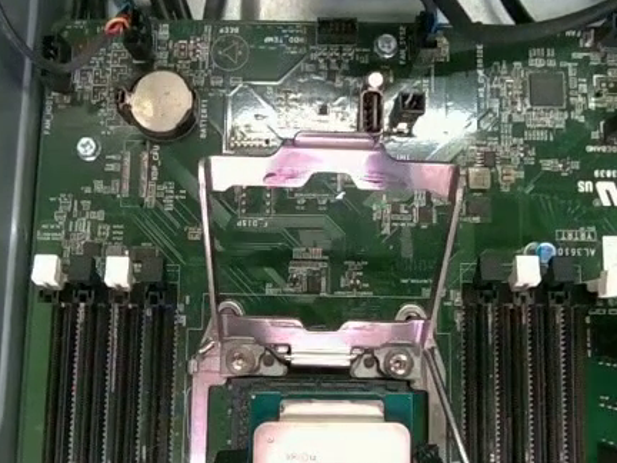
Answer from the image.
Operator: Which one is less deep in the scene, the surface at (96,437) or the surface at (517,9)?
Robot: The surface at (96,437)
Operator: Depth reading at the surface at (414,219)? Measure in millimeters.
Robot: 178 mm
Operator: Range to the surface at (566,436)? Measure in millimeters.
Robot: 164 mm
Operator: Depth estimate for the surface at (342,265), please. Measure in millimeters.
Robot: 175 mm
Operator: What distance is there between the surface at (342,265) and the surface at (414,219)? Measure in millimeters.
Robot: 27 mm
